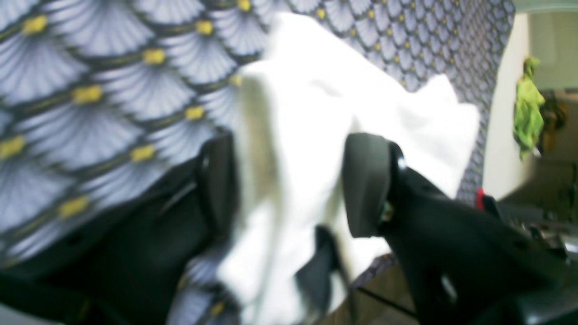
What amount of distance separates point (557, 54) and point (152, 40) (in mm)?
1633

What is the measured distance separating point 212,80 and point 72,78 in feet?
0.17

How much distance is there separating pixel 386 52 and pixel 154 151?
0.700ft

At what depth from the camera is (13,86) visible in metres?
0.07

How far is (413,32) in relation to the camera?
0.26 m

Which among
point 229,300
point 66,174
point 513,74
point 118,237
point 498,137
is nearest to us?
point 118,237

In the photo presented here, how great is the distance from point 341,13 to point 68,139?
180mm

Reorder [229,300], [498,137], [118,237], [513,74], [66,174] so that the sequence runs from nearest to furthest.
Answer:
[118,237], [66,174], [229,300], [498,137], [513,74]

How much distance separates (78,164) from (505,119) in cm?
94.9

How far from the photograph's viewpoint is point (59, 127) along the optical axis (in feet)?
0.27

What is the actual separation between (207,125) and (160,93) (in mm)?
23

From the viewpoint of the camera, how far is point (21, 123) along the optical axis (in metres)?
0.08

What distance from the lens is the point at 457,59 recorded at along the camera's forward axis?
0.36m

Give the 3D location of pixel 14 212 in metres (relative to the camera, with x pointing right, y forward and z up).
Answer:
(-0.089, 0.076, -0.015)

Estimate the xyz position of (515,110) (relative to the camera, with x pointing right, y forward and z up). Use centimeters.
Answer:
(73.1, 79.9, 18.1)

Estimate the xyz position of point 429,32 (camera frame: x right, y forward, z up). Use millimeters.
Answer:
(160, 287, 156)

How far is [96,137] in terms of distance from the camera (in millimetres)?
90

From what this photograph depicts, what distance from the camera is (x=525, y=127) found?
829 mm

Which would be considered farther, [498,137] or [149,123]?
[498,137]

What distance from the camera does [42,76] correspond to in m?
0.08

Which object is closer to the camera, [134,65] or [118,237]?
[118,237]

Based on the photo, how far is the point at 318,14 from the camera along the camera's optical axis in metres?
0.16

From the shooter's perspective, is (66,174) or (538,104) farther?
(538,104)
